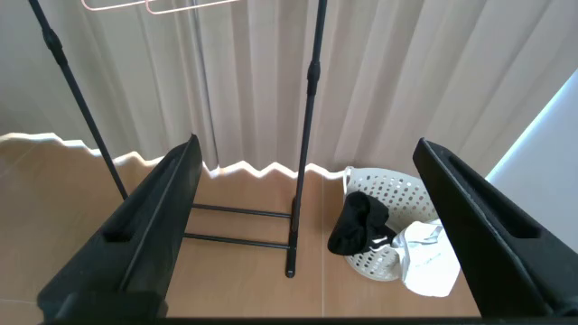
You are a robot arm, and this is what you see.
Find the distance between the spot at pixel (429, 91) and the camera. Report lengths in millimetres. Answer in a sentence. The depth of the spot at pixel (429, 91) is 1189 mm.
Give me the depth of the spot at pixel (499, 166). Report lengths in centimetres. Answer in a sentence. The distance between the lens and the spot at pixel (499, 166) is 142.6 cm.
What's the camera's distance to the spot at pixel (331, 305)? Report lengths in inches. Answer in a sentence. The spot at pixel (331, 305) lies at roughly 44.8 in from the camera.
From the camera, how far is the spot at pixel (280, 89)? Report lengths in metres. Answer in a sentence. The spot at pixel (280, 89) sits 1.264 m from the camera.
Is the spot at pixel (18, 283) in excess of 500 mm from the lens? Yep
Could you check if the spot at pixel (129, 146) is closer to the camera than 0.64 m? Nope
